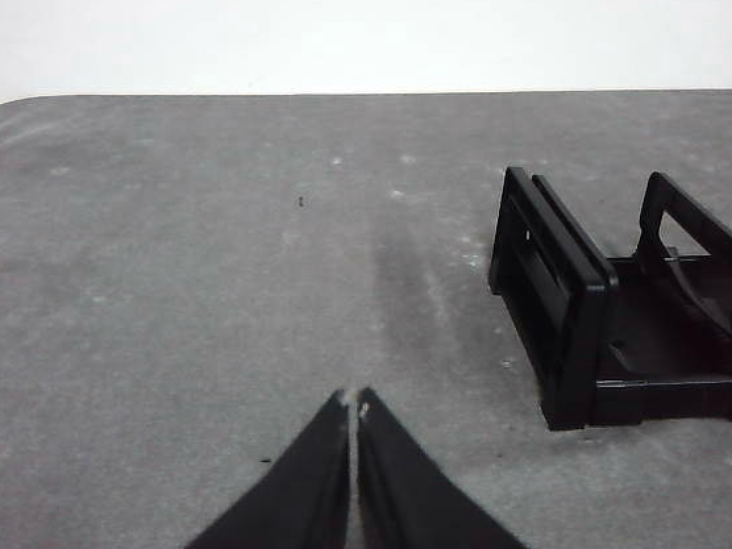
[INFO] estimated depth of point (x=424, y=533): 2.9 inches
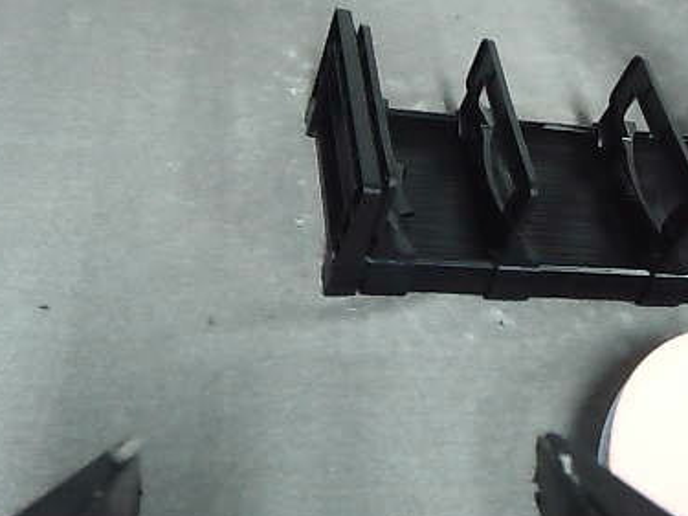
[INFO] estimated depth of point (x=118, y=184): 16.3 inches
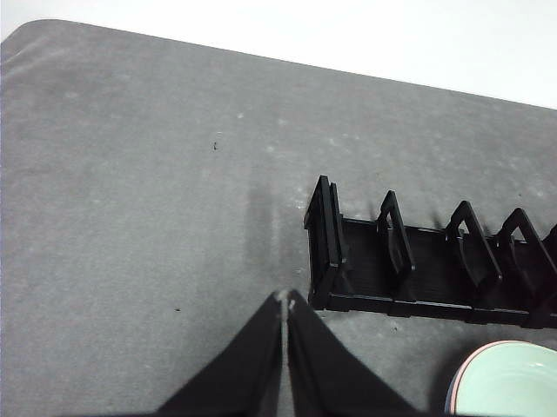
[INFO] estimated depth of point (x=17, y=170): 17.7 inches
